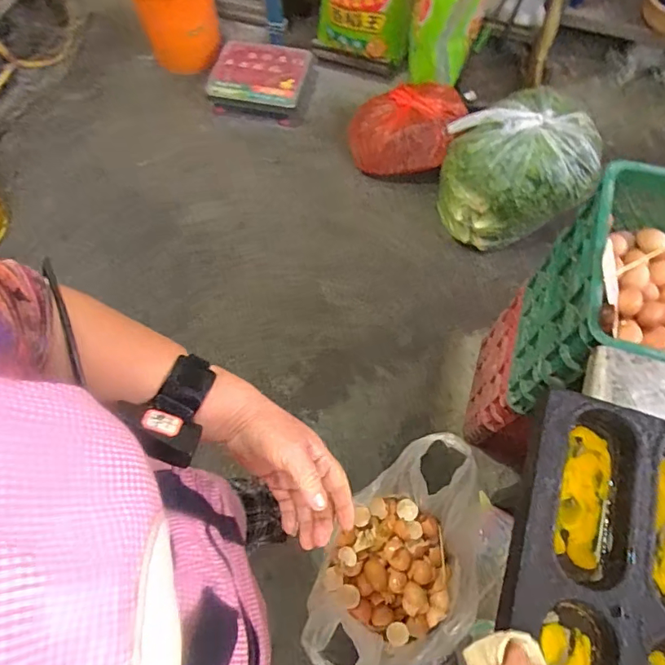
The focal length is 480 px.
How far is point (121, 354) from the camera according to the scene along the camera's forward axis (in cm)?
38.9

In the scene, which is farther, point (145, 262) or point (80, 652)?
point (145, 262)

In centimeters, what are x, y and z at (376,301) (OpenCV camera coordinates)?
(13.8, -9.7, 152.2)

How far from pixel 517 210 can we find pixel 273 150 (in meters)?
0.871

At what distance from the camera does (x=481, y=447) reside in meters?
1.259

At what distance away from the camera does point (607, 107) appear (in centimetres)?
189.0

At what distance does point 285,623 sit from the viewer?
1.135 meters

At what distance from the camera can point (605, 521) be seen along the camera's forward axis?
0.521 m

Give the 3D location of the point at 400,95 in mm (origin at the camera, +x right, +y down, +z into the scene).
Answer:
(233, -811, 1645)

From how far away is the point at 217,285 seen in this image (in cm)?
149.7

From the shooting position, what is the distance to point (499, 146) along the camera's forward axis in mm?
1373

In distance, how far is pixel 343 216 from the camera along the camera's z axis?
1675 mm

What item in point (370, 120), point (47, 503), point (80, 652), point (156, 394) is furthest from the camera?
point (370, 120)

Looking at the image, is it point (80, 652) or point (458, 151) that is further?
point (458, 151)

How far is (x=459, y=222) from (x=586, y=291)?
869mm

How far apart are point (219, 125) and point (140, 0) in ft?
1.533

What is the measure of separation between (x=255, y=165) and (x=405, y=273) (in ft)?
2.210

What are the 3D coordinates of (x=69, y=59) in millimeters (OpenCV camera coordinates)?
(-953, -989, 1742)

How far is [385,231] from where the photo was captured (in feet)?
5.395

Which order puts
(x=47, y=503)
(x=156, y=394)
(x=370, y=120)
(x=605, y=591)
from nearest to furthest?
(x=47, y=503) < (x=156, y=394) < (x=605, y=591) < (x=370, y=120)

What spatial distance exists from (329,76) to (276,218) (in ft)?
2.142

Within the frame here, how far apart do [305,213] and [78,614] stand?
61.57 inches

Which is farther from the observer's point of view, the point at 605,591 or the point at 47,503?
the point at 605,591
